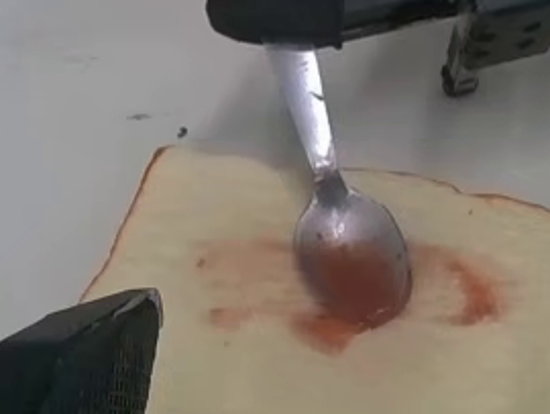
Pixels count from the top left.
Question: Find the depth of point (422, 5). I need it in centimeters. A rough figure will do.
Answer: approximately 23 centimeters

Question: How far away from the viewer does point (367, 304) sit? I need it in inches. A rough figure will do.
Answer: approximately 8 inches

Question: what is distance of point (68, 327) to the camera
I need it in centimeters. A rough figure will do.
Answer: approximately 9 centimeters

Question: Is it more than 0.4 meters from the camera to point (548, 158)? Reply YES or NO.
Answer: NO

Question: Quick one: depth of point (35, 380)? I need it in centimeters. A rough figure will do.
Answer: approximately 7 centimeters

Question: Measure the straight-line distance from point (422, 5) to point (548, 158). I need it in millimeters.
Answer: approximately 70 millimeters

